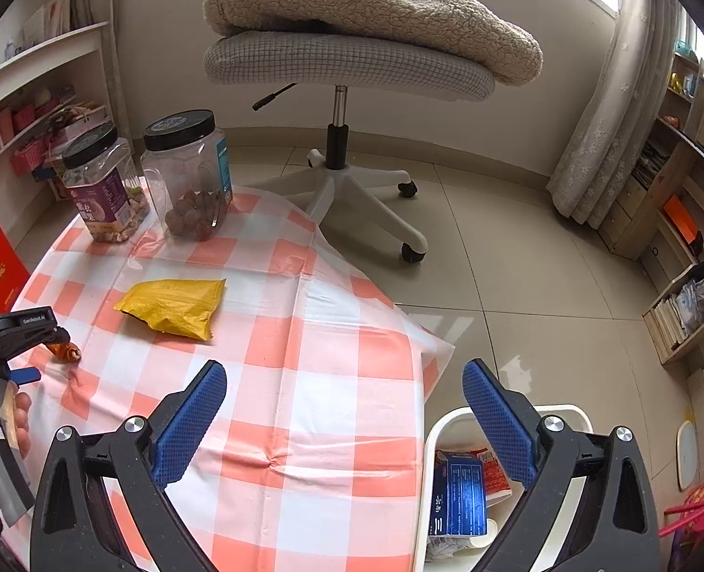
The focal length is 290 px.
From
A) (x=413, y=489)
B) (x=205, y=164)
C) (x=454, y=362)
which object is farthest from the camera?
(x=454, y=362)

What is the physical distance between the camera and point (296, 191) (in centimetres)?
72.4

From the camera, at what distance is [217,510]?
0.168m

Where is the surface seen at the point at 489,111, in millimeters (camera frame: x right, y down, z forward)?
(572, -715, 949)

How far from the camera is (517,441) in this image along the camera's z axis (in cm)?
6.7

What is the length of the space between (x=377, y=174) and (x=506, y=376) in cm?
63.7

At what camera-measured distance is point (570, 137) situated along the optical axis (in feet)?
2.800

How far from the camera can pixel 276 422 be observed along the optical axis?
0.227 metres

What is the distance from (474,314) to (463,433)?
43.4 centimetres

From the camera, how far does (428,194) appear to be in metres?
0.976

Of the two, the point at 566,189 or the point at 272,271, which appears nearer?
the point at 272,271

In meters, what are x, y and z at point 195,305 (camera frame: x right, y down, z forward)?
(-0.165, 0.021, 0.276)

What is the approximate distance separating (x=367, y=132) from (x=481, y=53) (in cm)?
82.6

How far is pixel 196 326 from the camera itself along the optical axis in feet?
0.873

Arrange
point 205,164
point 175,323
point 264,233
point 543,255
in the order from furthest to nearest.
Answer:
1. point 543,255
2. point 264,233
3. point 205,164
4. point 175,323

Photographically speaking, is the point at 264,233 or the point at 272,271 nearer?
the point at 272,271

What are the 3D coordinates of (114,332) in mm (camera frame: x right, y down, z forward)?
(-275, 55, 251)

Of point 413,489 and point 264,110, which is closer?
point 413,489

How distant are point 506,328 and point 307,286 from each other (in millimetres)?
552

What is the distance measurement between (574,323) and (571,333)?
44 millimetres

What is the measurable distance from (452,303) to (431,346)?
1.240 ft

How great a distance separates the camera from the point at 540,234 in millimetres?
931

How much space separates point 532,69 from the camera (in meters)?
0.321
